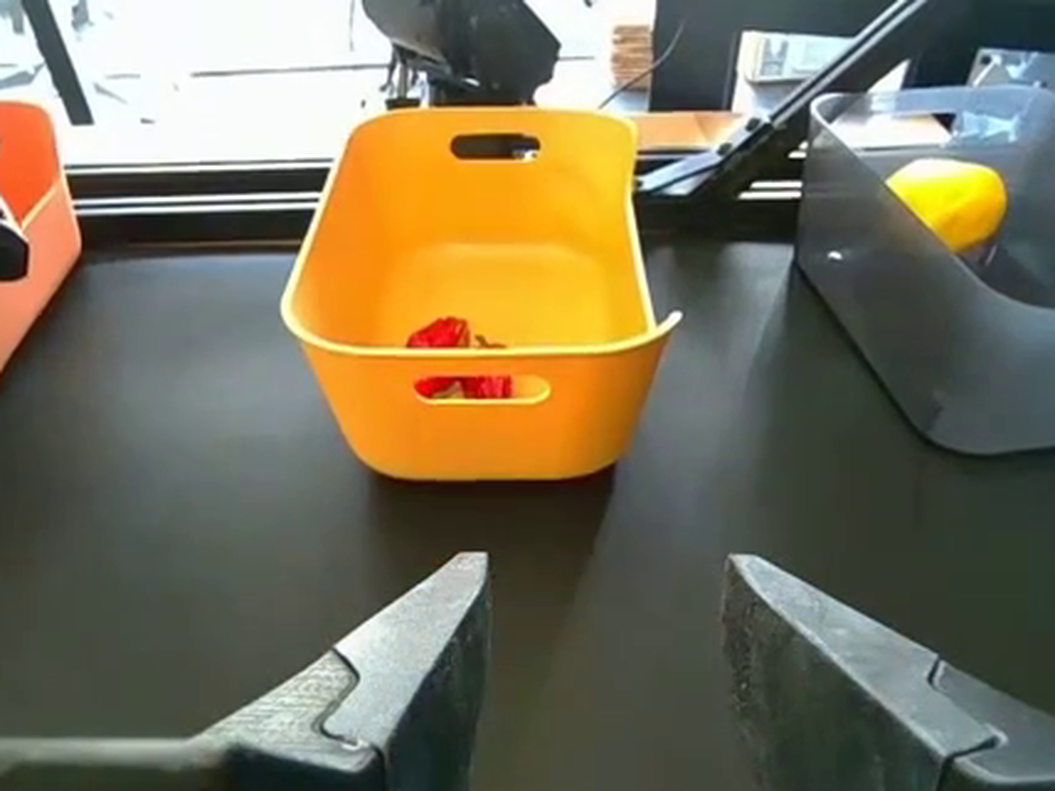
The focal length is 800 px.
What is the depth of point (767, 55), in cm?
70.7
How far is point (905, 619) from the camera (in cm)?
27.7
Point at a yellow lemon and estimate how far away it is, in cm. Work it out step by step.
Location: (950, 193)
Edge pixels: (922, 159), (995, 232)
Size in pixels = √((995 − 922)² + (232 − 159)²) = 103 px
Physical size ≈ 5.3 cm
Depth = focal length × physical size / size in pixels = 800 × 5.3 / 103 = 41.2 cm
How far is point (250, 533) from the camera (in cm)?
30.6
